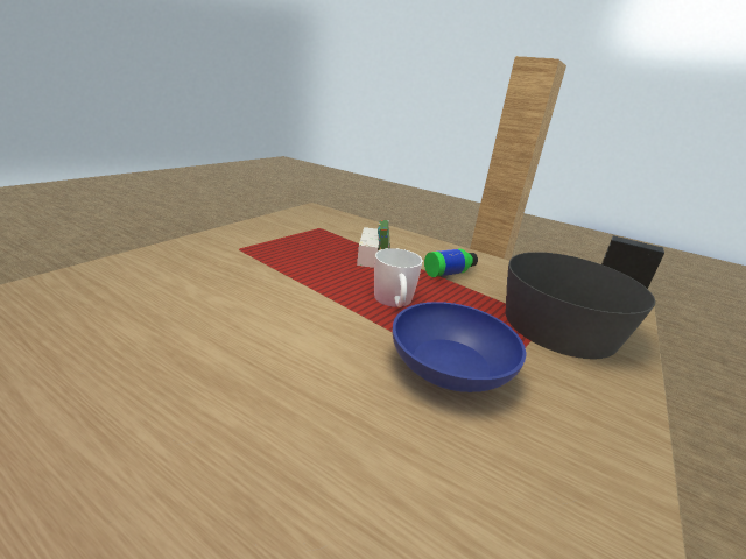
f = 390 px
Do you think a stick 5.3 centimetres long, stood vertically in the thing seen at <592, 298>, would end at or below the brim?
yes
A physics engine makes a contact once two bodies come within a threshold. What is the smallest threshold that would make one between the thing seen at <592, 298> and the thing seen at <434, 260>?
roughly 10.9 centimetres
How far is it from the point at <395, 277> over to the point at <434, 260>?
roughly 16.9 centimetres
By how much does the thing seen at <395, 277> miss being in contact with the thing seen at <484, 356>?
roughly 3.1 centimetres
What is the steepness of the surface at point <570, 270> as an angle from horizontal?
roughly 80°
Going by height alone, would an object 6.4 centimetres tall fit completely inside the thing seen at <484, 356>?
no
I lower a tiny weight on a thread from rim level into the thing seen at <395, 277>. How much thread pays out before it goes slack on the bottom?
roughly 7.7 centimetres
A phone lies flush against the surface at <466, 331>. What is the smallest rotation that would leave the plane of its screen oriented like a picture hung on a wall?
roughly 45°
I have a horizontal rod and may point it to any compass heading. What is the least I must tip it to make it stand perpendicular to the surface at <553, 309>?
roughly 10°
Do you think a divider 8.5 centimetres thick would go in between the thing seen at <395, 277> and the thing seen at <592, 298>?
yes
